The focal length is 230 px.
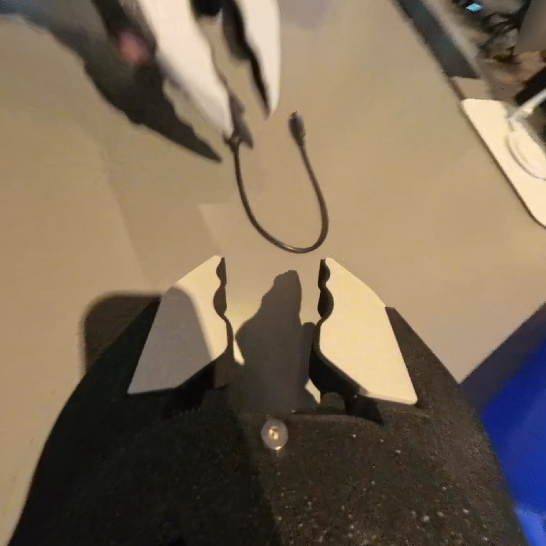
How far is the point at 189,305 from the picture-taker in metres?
0.087

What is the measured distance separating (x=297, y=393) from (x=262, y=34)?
0.224m

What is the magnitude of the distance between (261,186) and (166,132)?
0.085 meters

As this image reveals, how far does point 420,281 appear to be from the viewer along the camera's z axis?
215 mm

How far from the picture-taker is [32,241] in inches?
5.19

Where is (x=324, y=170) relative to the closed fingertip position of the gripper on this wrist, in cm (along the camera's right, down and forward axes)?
(5.1, -8.8, 7.9)

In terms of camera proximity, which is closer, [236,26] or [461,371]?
[236,26]

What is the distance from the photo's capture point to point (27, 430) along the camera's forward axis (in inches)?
4.24

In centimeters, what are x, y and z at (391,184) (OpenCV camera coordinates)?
(12.7, -9.6, 24.7)

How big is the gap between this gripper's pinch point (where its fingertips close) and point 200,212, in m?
0.069

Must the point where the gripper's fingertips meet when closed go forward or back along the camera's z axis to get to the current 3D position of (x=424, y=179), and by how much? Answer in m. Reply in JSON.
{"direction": "forward", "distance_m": 0.124}

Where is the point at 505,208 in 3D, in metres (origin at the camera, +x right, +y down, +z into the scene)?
(0.305, -0.084, 0.300)

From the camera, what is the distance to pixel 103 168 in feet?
0.517

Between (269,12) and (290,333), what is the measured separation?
0.200m

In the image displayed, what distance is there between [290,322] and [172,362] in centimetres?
10.7

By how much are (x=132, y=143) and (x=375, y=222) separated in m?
0.215

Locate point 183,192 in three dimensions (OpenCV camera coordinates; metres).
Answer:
(-0.067, -0.060, 0.170)

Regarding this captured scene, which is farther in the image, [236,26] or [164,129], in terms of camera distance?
[164,129]

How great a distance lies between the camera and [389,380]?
0.206ft

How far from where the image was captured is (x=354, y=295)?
0.093m

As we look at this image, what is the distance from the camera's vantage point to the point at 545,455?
0.127m

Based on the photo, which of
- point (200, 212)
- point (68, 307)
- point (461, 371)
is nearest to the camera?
point (68, 307)

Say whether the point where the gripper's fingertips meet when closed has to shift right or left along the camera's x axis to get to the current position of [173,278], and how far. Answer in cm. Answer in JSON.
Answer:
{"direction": "left", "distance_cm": 6.4}

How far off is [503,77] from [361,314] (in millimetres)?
4496

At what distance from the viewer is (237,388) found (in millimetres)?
141

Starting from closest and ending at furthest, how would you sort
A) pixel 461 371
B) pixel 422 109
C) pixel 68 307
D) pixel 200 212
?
pixel 68 307, pixel 200 212, pixel 461 371, pixel 422 109

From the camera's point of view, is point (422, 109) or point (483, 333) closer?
point (483, 333)
